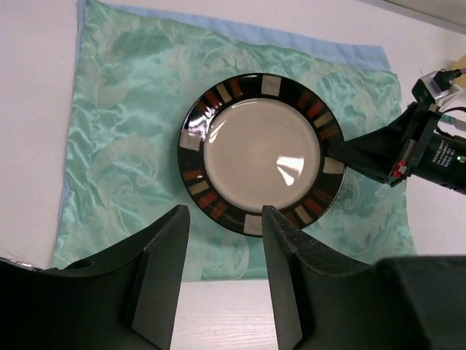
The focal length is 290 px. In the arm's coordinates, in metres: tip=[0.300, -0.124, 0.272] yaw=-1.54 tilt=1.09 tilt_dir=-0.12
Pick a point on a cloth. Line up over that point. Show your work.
Cloth: at (144, 68)
Going straight down, the gripper lands at: (179, 223)
Offset right in the picture ≈ -0.056 m
Offset up in the picture ≈ 0.218 m
Picture right, in the arm's axes = (cos(yaw), sin(yaw)) = (cos(-1.54), sin(-1.54)) = (0.031, -1.000)
Picture up, in the arm's axes = (-sin(yaw), cos(yaw)) = (1.000, 0.031)
Move = offset right · picture right + offset up · picture up = -0.056 · (0.031, -1.000) + 0.218 · (1.000, 0.031) = (0.216, 0.063) m
New position = tip + move = (0.300, -0.124) + (0.216, 0.063) = (0.516, -0.061) m
Length of the move = √(0.216² + 0.063²) = 0.225 m
Lined up before moving (within 0.02 m)? 0.225 ≥ 0.02, so no
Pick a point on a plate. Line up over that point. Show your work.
Plate: at (258, 134)
Going straight down, the gripper lands at: (179, 223)
Offset right in the picture ≈ 0.106 m
Offset up in the picture ≈ 0.125 m
Picture right, in the arm's axes = (cos(yaw), sin(yaw)) = (cos(-1.54), sin(-1.54)) = (0.031, -1.000)
Picture up, in the arm's axes = (-sin(yaw), cos(yaw)) = (1.000, 0.031)
Move = offset right · picture right + offset up · picture up = 0.106 · (0.031, -1.000) + 0.125 · (1.000, 0.031) = (0.128, -0.102) m
New position = tip + move = (0.300, -0.124) + (0.128, -0.102) = (0.428, -0.226) m
Length of the move = √(0.128² + (-0.102)²) = 0.164 m
Lined up before moving (within 0.02 m)? 0.164 ≥ 0.02, so no
